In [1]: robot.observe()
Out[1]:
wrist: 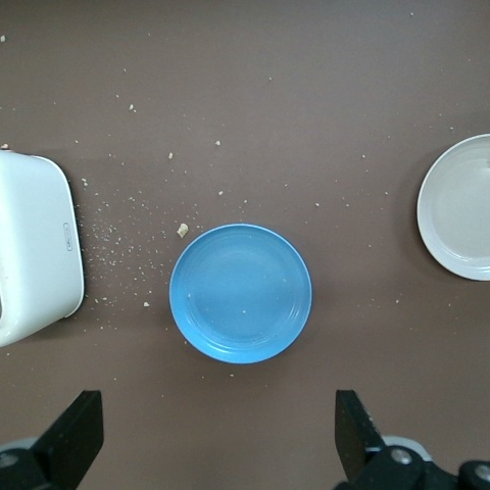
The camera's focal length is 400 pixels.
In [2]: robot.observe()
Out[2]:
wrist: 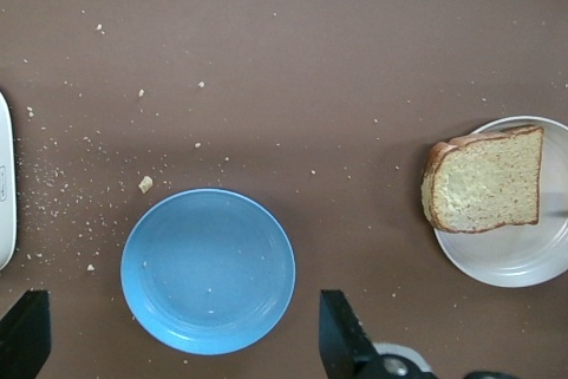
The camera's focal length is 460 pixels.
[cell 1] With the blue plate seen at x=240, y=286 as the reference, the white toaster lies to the left in the picture.
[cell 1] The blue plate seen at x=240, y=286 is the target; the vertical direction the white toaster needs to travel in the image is down.
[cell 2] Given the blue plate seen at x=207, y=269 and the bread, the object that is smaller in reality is the bread.
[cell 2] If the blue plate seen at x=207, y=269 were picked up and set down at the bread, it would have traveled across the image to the right.
